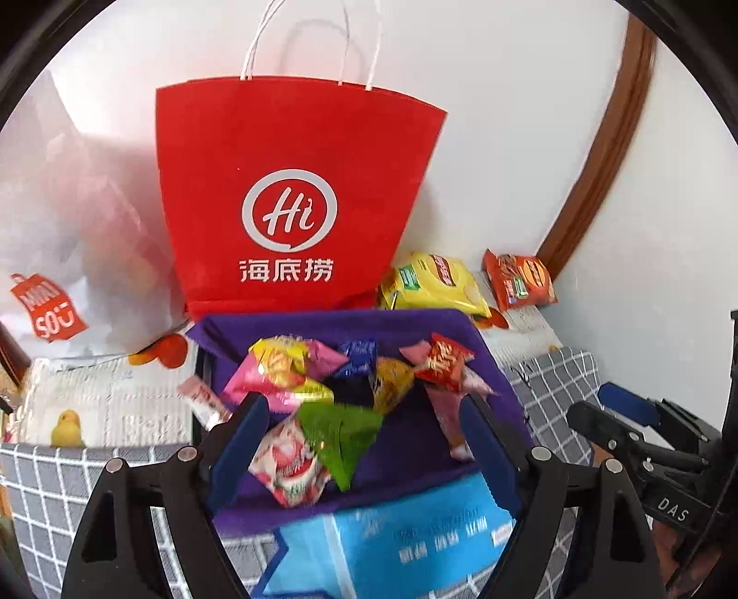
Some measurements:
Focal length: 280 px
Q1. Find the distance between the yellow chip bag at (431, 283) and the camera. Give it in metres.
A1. 0.393 metres

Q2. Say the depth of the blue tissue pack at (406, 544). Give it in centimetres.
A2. 15.3 centimetres

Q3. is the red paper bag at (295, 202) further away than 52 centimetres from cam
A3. no

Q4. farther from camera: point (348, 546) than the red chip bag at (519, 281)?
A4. no

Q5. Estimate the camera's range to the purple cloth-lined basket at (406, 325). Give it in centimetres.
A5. 35.5 centimetres

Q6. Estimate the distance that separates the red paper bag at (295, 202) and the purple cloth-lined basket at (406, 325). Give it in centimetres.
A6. 20.3 centimetres

